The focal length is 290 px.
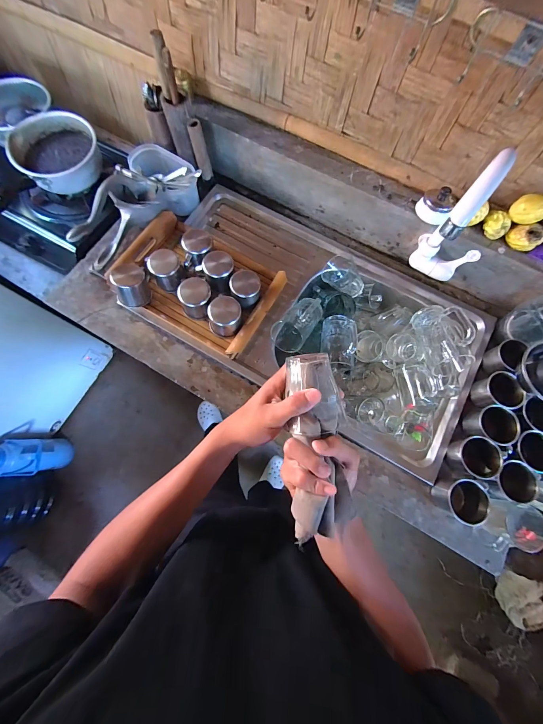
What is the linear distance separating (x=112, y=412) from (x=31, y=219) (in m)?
1.026

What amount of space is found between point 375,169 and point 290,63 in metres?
0.261

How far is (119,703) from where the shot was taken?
16.9cm

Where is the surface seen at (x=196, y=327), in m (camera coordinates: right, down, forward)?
(-0.166, -0.076, 0.635)

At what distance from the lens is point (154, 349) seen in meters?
0.617

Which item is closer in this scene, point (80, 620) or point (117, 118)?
point (80, 620)

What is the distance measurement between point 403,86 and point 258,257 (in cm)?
39.9

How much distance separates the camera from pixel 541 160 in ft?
1.620

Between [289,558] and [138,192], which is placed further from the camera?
[138,192]

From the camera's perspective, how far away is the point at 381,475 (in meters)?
0.556

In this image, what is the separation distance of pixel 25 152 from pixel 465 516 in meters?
1.255

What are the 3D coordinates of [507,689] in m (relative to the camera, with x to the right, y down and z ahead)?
(0.922, 1.282, 1.122)

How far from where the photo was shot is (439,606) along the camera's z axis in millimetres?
1248

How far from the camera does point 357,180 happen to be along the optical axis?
0.618 metres

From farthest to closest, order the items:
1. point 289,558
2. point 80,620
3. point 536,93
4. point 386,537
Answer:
point 386,537
point 536,93
point 289,558
point 80,620

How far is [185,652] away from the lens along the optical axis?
207mm

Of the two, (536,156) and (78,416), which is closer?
(536,156)

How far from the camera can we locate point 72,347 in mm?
1222

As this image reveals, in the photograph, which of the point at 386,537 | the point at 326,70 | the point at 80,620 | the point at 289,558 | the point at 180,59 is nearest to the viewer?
the point at 80,620

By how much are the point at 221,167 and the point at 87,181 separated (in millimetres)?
337

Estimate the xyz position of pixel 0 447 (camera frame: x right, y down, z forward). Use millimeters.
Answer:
(-1036, 326, 1096)

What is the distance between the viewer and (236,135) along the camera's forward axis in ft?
2.131

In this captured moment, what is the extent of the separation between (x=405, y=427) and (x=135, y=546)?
1.657 feet
